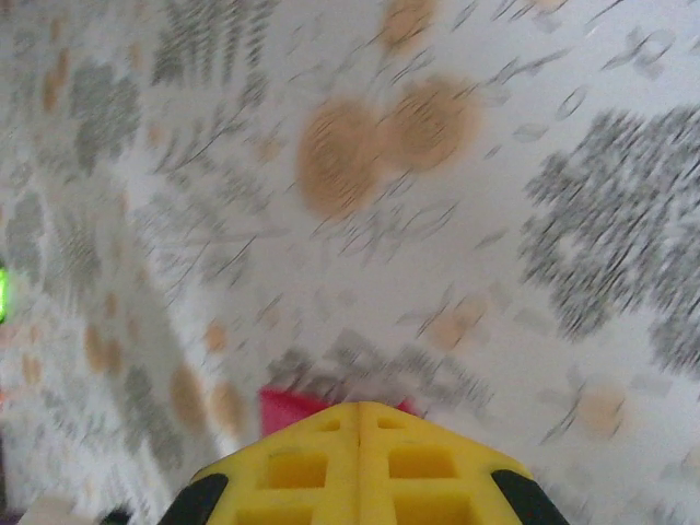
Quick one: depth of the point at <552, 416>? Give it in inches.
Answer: It's about 4.7in away.
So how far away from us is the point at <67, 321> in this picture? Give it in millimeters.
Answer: Roughly 384mm.
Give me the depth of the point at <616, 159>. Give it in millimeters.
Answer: It's about 107mm away.
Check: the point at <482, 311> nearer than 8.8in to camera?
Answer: Yes
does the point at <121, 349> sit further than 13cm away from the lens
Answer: Yes
